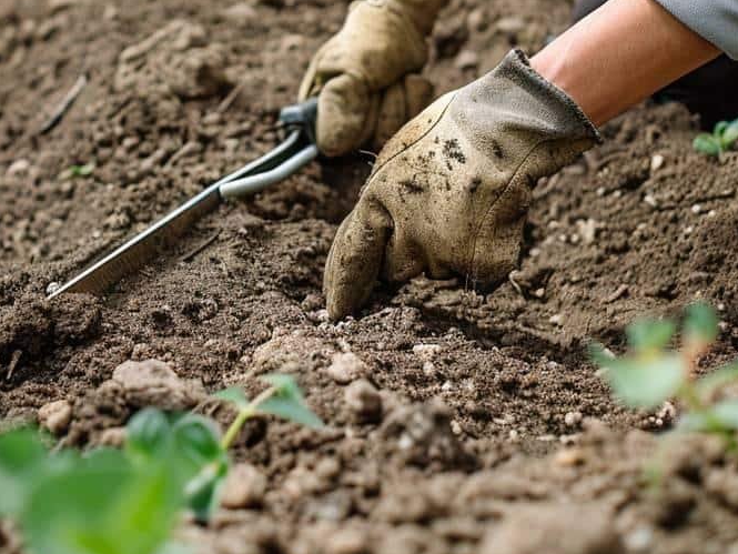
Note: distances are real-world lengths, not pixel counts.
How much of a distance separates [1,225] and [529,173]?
1028 millimetres

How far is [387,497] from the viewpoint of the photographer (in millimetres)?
1166

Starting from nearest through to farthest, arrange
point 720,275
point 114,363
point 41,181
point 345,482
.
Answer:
point 345,482 < point 114,363 < point 720,275 < point 41,181

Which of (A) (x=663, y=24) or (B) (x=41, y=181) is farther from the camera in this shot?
(B) (x=41, y=181)

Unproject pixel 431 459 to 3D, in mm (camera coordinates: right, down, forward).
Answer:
(64, 188, 1254)

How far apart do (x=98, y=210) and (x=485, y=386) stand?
2.73 ft

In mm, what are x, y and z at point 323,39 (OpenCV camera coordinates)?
(-98, -510, 2517)

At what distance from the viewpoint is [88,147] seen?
2243 millimetres

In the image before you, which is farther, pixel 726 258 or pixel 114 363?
pixel 726 258

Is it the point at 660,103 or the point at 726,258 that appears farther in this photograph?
the point at 660,103

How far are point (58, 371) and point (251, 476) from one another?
51 cm

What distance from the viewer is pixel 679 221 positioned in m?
2.04

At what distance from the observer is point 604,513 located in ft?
3.47

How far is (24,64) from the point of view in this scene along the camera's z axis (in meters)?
2.62

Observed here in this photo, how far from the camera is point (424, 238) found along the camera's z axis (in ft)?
5.71

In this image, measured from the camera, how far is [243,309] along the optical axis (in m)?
1.71

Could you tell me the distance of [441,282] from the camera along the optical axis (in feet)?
6.17

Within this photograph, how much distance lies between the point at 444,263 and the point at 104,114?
0.88 m

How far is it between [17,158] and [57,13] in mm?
537

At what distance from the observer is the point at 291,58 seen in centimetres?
240

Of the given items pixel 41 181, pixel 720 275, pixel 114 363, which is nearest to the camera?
pixel 114 363

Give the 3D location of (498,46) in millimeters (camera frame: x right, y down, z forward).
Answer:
(263, -468, 2393)

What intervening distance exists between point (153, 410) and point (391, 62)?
1115mm
